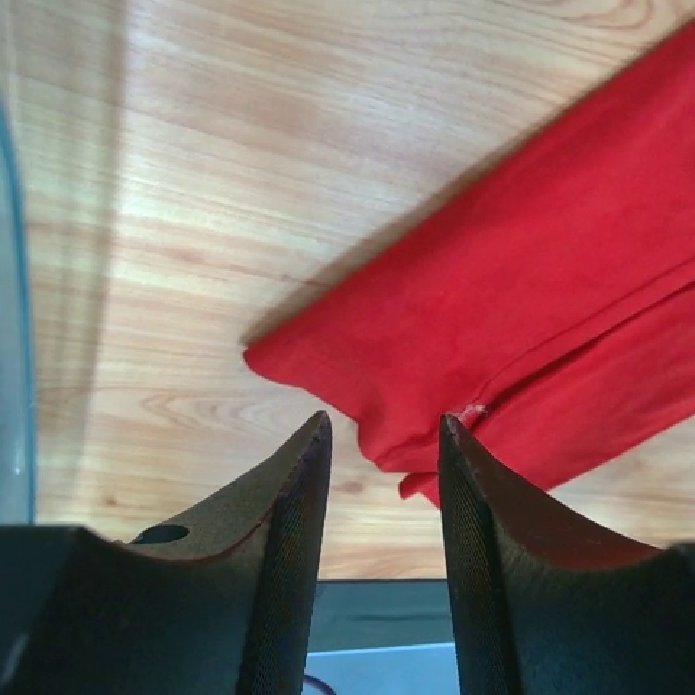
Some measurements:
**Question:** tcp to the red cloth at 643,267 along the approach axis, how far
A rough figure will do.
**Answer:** Estimated 12 cm.

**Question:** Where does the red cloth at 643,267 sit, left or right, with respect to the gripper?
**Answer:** Pretty sure it's right.

